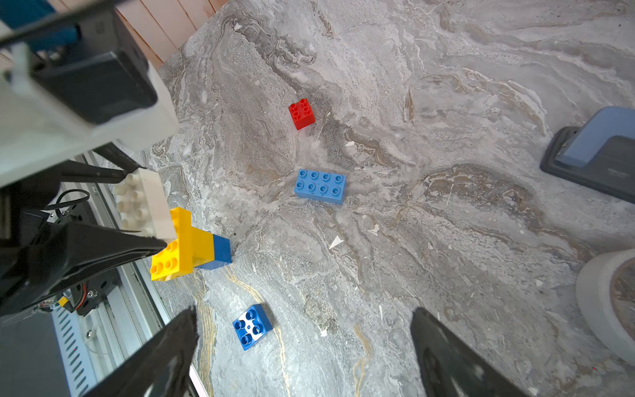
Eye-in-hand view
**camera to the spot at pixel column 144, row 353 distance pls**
Roughly 70 mm from the viewpoint.

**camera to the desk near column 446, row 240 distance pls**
Roughly 252 mm from the viewpoint.

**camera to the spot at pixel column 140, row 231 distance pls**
Roughly 171 mm from the viewpoint.

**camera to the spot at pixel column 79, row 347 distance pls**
Roughly 320 mm from the viewpoint.

